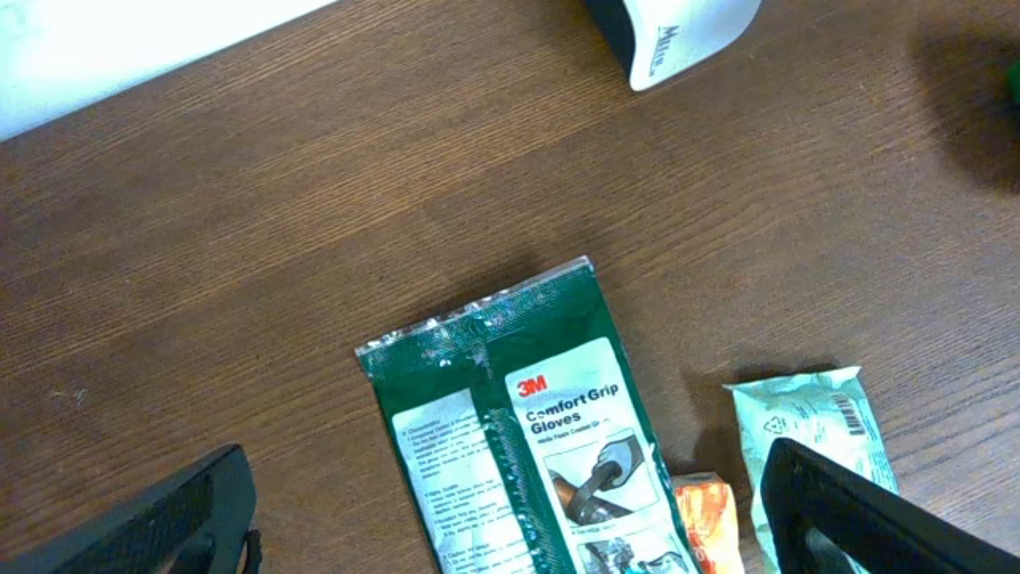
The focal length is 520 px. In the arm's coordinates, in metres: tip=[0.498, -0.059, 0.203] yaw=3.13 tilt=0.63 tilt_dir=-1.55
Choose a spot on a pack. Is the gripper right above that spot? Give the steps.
Pack: at (526, 445)
Where the gripper would land: (515, 409)
Offset right in the picture ≈ 0.006 m
Offset up in the picture ≈ -0.019 m
Picture right, in the arm's axes = (cos(yaw), sin(yaw)) = (cos(3.13), sin(3.13)) = (-1.000, 0.012)
Picture up, in the arm's axes = (-sin(yaw), cos(yaw)) = (-0.012, -1.000)
Move = offset right · picture right + offset up · picture up = 0.006 · (-1.000, 0.012) + (-0.019) · (-0.012, -1.000) = (-0.006, 0.019) m
Target = tip + move = (0.498, -0.059) + (-0.006, 0.019) = (0.492, -0.040) m
Distance to move = √((-0.006)² + 0.019²) = 0.01992 m
Lined up (within 0.02 m)? 0.01992 < 0.02, so yes
